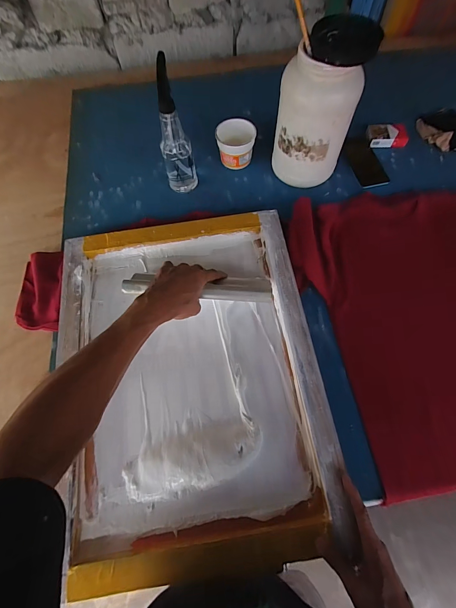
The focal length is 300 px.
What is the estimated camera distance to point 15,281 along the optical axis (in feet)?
2.109

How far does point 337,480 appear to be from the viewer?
0.446 metres

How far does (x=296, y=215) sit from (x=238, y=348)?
30.2 cm

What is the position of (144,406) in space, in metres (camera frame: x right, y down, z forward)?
(-0.150, 0.182, 0.525)

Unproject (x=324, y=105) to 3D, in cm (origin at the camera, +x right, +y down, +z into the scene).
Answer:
(17.5, -36.2, 54.1)

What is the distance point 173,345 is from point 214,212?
323mm

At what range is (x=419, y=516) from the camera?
119.0cm

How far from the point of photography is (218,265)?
2.020ft

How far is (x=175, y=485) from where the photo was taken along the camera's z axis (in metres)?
0.467

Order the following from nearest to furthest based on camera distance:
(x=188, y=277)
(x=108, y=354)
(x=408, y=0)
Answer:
(x=108, y=354) → (x=188, y=277) → (x=408, y=0)

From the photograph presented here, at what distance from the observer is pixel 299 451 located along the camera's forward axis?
49.0 cm

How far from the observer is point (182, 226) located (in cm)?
63.6

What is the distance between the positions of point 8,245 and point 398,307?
2.880 ft

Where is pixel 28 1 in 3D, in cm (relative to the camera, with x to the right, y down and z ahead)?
(-58.4, -88.4, 87.2)

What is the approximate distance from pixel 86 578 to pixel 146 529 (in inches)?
3.58

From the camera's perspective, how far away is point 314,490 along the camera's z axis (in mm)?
463

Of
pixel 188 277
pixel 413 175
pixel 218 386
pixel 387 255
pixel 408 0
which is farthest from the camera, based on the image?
pixel 408 0

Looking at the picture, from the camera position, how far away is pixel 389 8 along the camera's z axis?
3.268 feet

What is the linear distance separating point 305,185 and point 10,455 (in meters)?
0.699

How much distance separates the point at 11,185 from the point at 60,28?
23.08 inches

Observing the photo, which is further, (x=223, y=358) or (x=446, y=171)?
(x=446, y=171)

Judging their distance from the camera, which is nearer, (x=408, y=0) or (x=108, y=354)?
(x=108, y=354)

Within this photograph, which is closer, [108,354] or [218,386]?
[108,354]
